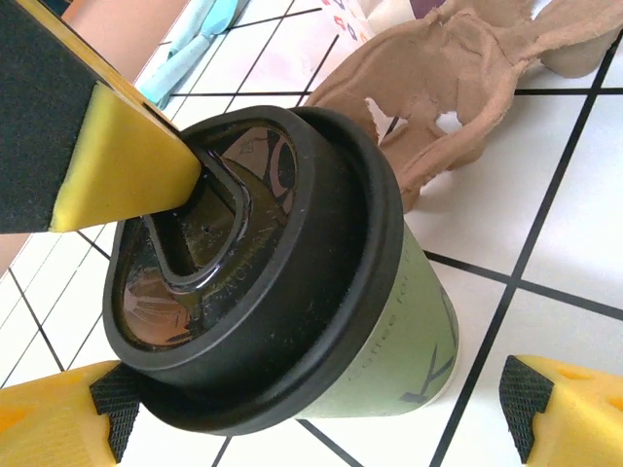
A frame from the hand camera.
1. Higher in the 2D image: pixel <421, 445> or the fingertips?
the fingertips
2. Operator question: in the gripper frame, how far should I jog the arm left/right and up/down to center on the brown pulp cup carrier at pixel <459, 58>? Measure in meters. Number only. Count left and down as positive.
(-0.071, -0.067)
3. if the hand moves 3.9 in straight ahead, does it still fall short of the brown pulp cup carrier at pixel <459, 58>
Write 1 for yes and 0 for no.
1
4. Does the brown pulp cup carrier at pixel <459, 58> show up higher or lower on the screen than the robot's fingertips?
higher
